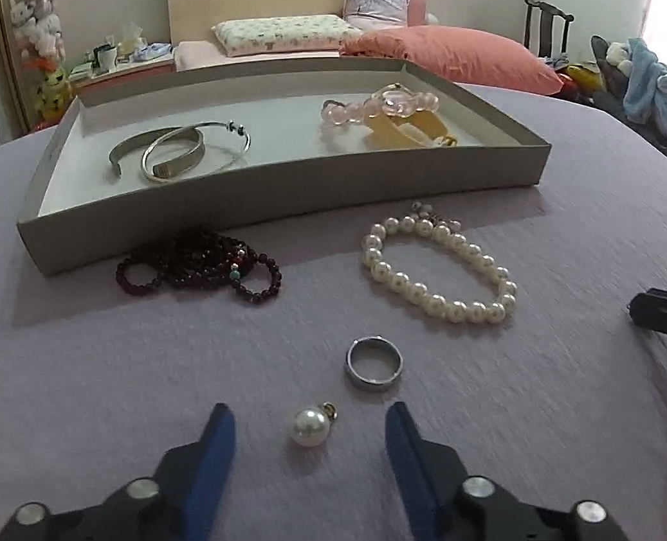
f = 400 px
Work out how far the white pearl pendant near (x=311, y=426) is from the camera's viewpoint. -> about 117 millimetres
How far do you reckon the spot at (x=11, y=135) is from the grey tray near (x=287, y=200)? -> about 2091 millimetres
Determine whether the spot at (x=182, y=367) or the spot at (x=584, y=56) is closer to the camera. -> the spot at (x=182, y=367)
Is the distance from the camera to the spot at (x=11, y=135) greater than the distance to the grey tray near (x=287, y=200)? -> yes
